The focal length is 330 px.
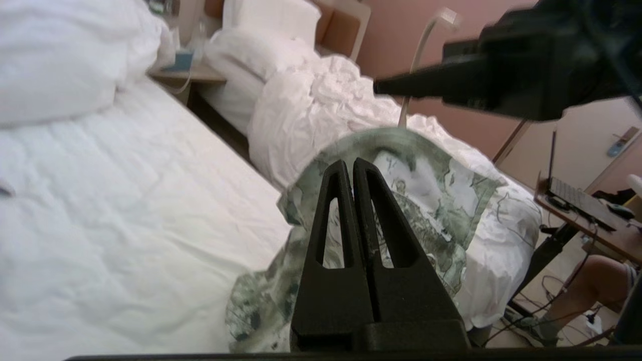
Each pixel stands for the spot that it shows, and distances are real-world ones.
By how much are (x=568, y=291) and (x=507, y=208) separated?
0.477m

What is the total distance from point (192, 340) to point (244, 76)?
4.628ft

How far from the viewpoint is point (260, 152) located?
1.369m

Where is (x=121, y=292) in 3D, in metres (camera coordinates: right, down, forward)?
(-0.301, 0.160, 0.485)

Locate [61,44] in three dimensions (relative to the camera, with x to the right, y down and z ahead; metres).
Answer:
(-0.560, -0.305, 0.695)

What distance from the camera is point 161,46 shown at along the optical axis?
1.126 meters

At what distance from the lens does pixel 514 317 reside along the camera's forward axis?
1.680 m

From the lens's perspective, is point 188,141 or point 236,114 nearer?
point 188,141

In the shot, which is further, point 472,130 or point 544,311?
point 472,130

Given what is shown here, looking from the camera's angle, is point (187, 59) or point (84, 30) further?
point (187, 59)

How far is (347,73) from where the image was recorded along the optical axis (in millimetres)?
1777

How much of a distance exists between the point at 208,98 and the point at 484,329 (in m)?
1.730

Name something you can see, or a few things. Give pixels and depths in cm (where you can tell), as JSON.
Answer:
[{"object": "laptop", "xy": [577, 198], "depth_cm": 125.9}, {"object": "shirt", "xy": [451, 200]}]

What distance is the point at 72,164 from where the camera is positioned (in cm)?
65.5

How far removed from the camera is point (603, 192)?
335.4 centimetres

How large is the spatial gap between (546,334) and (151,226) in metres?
1.776

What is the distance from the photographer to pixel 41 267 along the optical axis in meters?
0.469

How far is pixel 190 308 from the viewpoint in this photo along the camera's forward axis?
502 mm
